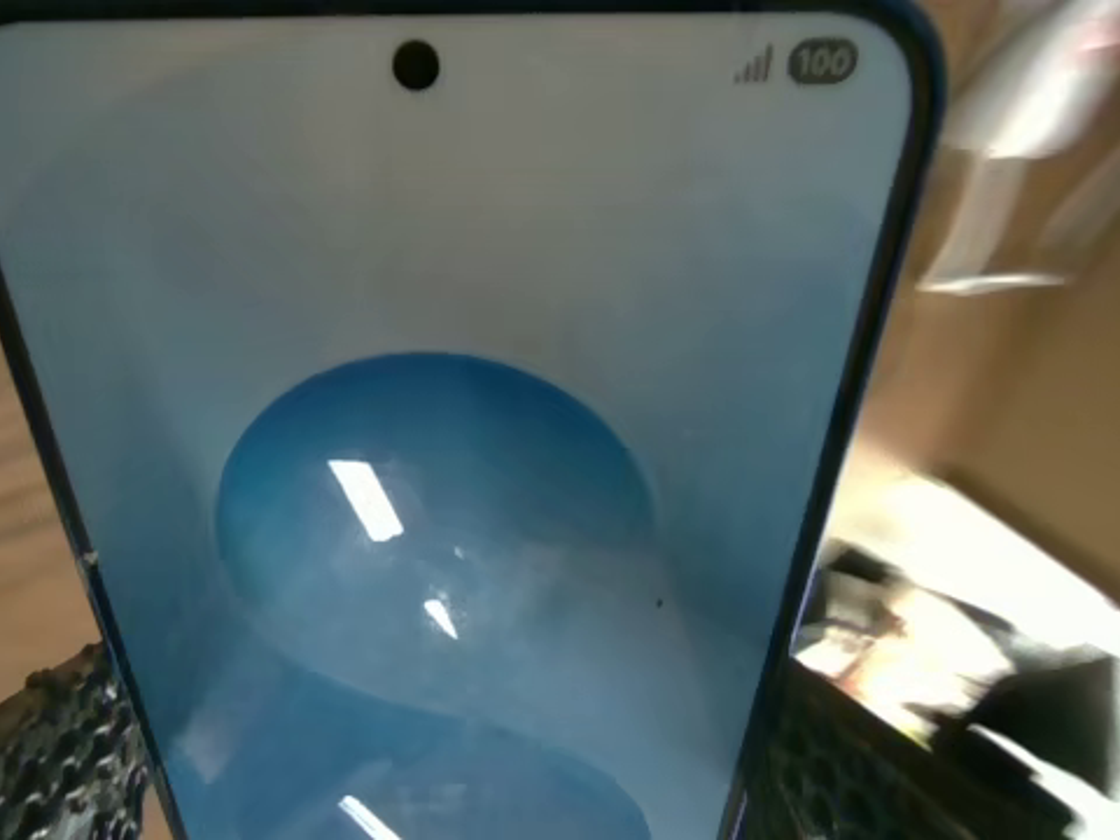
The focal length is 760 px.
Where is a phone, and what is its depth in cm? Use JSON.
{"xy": [437, 260], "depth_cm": 6.2}
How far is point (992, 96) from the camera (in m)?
0.324
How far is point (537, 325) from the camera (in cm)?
6.5
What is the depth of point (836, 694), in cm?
8.0
